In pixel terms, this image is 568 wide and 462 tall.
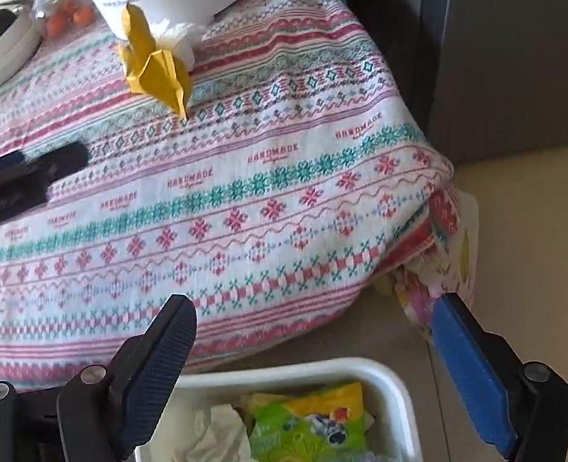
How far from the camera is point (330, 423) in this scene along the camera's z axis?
0.349 metres

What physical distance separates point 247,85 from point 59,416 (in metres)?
0.312

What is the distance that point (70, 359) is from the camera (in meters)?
0.248

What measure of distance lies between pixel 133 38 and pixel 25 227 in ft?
0.716

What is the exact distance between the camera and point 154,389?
8.7 centimetres

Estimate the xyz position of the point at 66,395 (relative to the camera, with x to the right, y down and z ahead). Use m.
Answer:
(-0.050, 0.038, 0.068)

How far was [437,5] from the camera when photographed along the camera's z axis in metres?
0.312

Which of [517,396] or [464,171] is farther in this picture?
[464,171]

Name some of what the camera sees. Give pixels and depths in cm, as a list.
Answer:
- green packet [307, 452]: 34.1 cm
- white bin [397, 392]: 24.1 cm
- wrapper [157, 68]: 27.7 cm

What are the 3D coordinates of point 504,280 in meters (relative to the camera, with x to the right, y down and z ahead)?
(0.333, 0.082, 0.490)

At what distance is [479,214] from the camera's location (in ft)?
1.754

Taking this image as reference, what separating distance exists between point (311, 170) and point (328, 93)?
76 mm

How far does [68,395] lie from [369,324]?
0.483 metres

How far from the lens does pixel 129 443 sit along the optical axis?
68 mm

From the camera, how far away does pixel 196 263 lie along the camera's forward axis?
256mm

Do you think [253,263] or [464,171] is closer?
[253,263]

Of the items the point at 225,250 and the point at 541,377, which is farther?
the point at 225,250

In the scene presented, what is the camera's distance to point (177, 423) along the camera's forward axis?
30.2 centimetres
